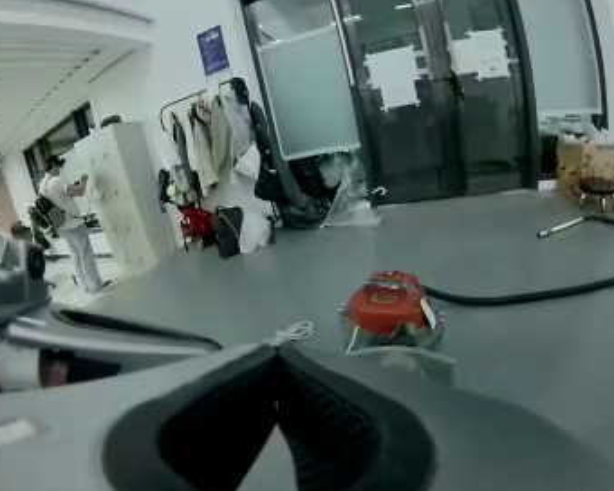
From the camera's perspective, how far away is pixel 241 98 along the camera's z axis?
2125 millimetres

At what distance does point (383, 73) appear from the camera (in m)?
2.238

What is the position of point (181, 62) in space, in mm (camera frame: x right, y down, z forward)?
(-1287, -1892, 2248)

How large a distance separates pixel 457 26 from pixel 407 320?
2.730 metres

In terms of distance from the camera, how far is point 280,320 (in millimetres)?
1447

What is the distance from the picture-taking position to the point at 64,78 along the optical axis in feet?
7.961

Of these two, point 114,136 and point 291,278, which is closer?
point 291,278

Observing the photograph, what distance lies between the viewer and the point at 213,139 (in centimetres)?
212.9

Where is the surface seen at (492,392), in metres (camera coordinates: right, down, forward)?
(0.639, 0.518, 0.812)

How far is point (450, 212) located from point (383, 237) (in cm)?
73.1

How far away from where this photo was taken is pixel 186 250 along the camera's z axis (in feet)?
8.900

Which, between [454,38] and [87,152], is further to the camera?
[87,152]

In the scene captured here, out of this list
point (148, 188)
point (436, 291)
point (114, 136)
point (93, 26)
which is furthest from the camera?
point (148, 188)

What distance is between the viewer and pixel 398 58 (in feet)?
7.044

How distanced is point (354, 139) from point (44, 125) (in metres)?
5.247

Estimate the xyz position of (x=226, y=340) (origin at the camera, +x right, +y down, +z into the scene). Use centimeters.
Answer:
(-41.2, 50.5, 136.9)

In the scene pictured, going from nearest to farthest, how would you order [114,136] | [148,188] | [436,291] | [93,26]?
[436,291] < [93,26] < [114,136] < [148,188]

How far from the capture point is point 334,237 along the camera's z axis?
232.1 cm

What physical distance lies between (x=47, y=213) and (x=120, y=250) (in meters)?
1.062

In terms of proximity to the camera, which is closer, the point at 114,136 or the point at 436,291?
the point at 436,291

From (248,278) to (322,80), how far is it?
6.602 feet

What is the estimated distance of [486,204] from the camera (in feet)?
7.379

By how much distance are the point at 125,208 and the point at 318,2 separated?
3068 millimetres
